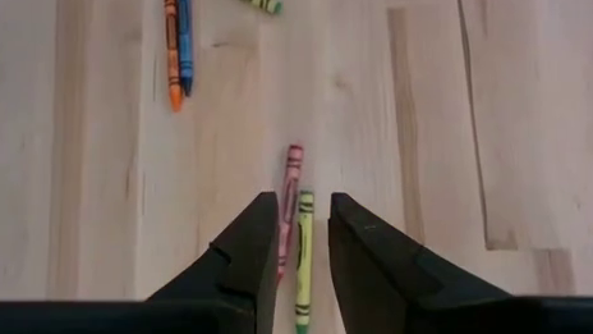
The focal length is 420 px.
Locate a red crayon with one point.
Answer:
(286,202)

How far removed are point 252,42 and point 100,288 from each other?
0.652 ft

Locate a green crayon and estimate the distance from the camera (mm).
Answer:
(302, 264), 257 mm

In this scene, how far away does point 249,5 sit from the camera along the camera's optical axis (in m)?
0.287

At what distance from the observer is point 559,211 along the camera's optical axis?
24.4 centimetres

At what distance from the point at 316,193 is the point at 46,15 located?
0.843 ft

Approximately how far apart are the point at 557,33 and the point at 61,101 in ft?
1.114

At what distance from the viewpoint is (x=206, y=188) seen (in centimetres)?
27.8

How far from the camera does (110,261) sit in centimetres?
28.2

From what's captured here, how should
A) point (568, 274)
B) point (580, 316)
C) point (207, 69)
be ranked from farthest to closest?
point (207, 69)
point (568, 274)
point (580, 316)

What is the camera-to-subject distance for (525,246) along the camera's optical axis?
0.245 meters

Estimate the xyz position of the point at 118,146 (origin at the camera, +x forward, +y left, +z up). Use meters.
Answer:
(0.291, 0.128, 0.015)

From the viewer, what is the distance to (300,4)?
282 millimetres

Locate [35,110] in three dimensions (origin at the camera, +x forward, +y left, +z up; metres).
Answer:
(0.305, 0.201, 0.043)

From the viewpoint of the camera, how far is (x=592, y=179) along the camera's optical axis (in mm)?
243

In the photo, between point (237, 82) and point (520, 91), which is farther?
point (237, 82)

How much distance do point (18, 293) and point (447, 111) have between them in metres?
0.320

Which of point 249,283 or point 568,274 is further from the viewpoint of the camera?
point 568,274

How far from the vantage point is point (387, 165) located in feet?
0.856
